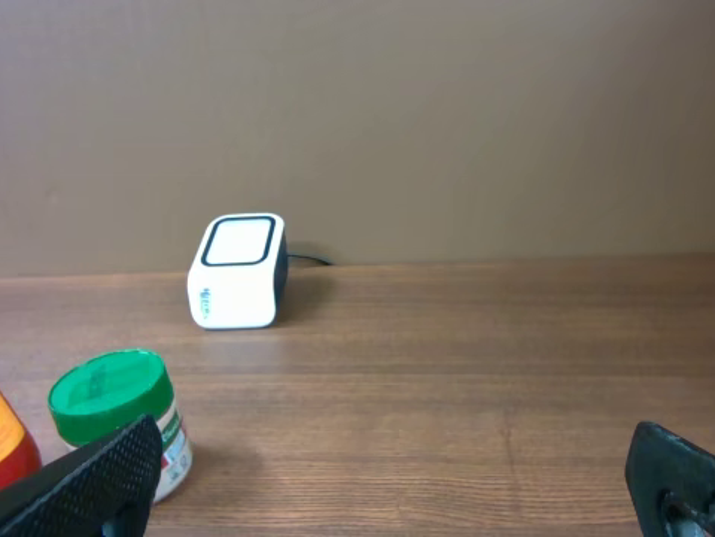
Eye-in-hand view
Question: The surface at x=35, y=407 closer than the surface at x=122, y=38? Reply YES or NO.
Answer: YES

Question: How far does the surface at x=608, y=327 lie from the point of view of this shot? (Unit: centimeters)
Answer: 46.2 cm

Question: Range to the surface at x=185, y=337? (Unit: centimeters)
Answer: 51.3 cm

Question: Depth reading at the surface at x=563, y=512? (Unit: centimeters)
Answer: 28.5 cm

